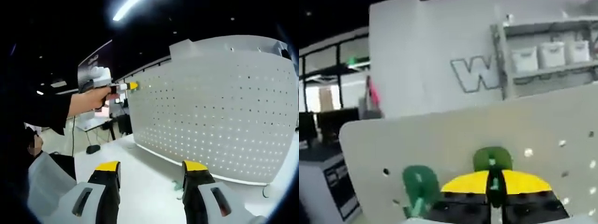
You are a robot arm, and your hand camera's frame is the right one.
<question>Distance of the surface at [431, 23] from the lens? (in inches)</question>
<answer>100.5 in</answer>
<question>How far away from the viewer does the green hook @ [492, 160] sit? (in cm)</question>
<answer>12.3 cm</answer>
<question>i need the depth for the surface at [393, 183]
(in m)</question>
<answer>0.139 m</answer>
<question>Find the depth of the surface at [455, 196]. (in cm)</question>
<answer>8.6 cm</answer>
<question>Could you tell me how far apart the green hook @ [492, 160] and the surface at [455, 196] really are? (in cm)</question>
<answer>4.6 cm</answer>
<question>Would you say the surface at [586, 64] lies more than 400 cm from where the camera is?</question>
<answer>no</answer>
